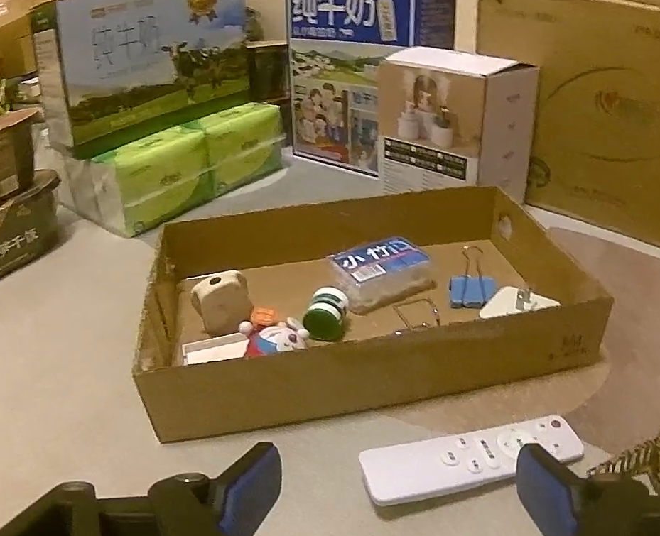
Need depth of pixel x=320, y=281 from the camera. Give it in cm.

48.5

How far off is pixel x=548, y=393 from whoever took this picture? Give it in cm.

35.0

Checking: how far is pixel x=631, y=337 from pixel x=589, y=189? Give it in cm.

22.9

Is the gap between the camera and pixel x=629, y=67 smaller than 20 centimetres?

nope

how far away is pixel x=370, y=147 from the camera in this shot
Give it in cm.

69.2

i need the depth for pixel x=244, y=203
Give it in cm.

65.6

